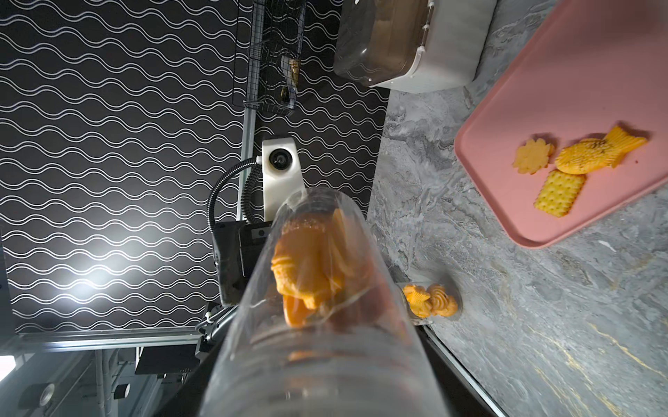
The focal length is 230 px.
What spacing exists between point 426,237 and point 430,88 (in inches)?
11.06

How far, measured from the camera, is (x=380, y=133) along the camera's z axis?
2.527 feet

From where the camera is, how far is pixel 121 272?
0.651 meters

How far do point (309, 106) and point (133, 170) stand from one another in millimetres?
499

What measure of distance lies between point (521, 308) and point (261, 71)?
70.3 centimetres

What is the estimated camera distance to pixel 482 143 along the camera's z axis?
37.9 centimetres

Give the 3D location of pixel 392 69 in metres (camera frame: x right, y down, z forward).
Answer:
(0.115, -0.209, 0.388)

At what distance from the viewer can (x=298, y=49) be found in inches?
24.25

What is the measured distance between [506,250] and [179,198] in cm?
73.6

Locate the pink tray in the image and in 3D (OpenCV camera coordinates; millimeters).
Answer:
(578, 71), at (292, -142, 267)

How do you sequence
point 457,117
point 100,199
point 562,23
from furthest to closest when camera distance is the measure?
point 100,199 > point 457,117 > point 562,23

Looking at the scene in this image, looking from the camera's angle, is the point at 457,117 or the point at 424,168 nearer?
the point at 457,117

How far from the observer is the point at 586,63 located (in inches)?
10.28

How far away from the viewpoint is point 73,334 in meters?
0.652

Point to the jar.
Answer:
(317, 361)

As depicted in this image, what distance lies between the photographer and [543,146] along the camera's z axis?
0.283 meters

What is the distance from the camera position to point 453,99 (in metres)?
0.446

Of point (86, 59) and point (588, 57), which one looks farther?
point (86, 59)

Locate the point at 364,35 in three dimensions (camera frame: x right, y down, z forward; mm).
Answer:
(63, -244, 362)
